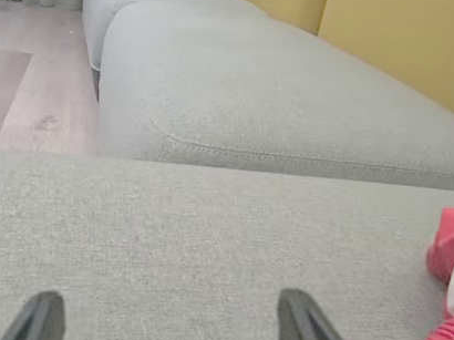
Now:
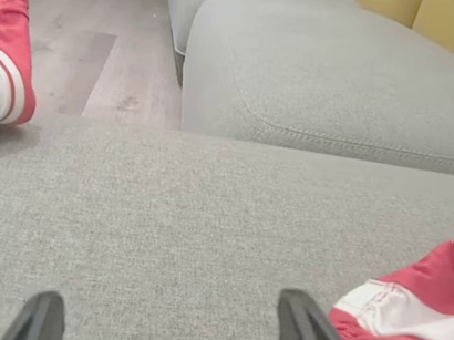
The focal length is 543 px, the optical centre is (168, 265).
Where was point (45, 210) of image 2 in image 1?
out of view
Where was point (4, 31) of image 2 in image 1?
out of view
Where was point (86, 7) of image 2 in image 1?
out of view
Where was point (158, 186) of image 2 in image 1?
[43, 220]
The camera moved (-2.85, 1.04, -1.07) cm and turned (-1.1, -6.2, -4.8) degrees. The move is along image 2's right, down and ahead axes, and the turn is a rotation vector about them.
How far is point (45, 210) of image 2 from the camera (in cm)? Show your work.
Match in image 1: out of view, so can't triangulate
Depth by eye: about 27.5 cm
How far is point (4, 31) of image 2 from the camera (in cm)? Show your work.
Match in image 1: out of view, so can't triangulate
Depth by eye: about 35.1 cm
